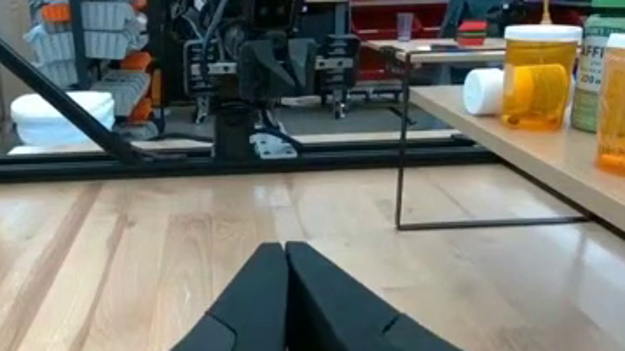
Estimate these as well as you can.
Of the two, the point at <149, 68> and the point at <109, 81>, which is closest to the camera?
Answer:
the point at <109, 81>
Tell me the distance from the viewpoint to the point at <177, 215>.
Answer:
621 millimeters
Depth comparison between the point at <54, 344> and the point at <72, 219>: which is farther?
Answer:
the point at <72, 219>
At what distance from the camera does the point at <594, 252> appear?
Answer:
568 millimeters
